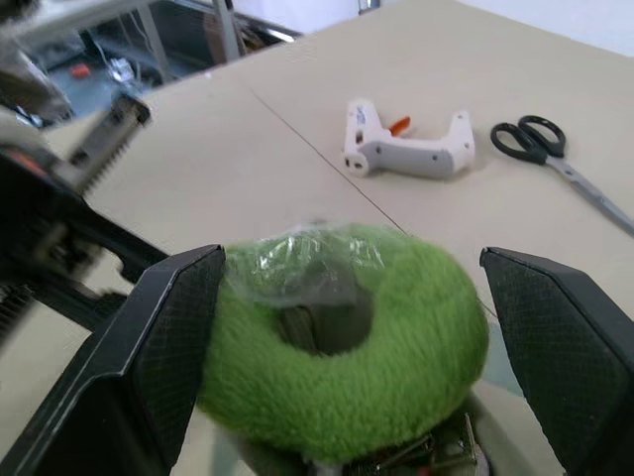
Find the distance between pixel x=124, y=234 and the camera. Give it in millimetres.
Depth: 130 mm.
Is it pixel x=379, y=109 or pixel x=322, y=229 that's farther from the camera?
Looks like pixel x=379, y=109.
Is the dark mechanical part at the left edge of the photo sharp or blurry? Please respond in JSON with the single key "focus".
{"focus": "blurry"}
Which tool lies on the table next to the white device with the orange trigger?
A pair of scissors lies next to it.
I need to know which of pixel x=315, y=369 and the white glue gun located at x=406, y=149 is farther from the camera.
Looks like the white glue gun located at x=406, y=149.
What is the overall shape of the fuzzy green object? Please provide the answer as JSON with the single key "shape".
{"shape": "ring"}
